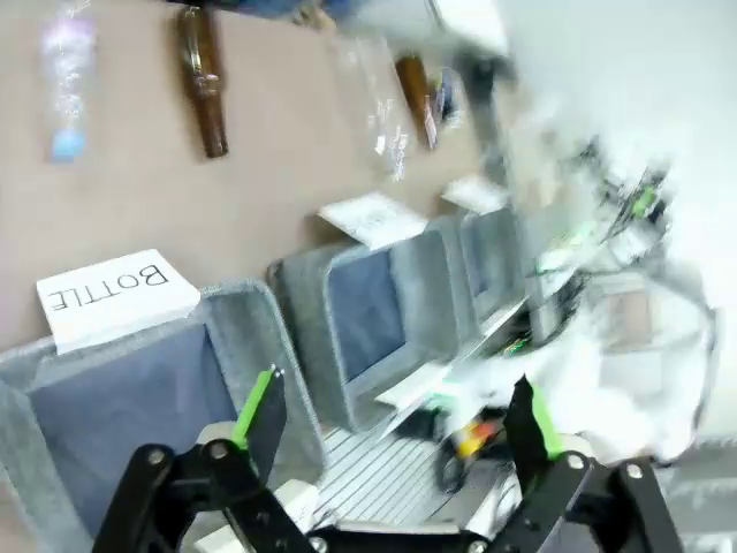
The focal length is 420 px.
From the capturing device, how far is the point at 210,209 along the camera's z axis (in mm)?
440

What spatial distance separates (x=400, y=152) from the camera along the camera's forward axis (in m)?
0.738

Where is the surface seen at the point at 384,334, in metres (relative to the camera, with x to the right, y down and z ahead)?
(0.022, 0.079, 0.634)

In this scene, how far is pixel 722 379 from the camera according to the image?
2.280m

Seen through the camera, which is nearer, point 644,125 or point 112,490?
point 112,490

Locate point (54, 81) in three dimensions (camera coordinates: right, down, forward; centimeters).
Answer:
(-31.5, -20.2, 29.5)

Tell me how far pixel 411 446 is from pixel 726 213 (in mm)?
2804

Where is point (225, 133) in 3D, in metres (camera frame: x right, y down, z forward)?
(-0.161, -0.167, 0.426)

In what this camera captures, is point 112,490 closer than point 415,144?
Yes

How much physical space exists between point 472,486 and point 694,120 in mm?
2752

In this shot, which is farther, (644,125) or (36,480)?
(644,125)

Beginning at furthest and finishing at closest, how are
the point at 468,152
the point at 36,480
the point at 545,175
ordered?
the point at 545,175
the point at 468,152
the point at 36,480

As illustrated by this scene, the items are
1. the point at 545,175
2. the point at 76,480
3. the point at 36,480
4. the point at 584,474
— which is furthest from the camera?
the point at 545,175

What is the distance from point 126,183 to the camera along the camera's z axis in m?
0.363

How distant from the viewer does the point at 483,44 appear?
1280mm

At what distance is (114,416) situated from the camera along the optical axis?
1.081 ft

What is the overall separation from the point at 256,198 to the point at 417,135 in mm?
430

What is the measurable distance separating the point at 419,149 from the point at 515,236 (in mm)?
306

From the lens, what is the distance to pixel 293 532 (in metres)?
0.071

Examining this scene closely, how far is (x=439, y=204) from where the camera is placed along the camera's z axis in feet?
2.741

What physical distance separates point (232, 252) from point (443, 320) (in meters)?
0.371

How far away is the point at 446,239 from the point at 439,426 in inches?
19.04

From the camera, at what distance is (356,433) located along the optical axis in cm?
47.2
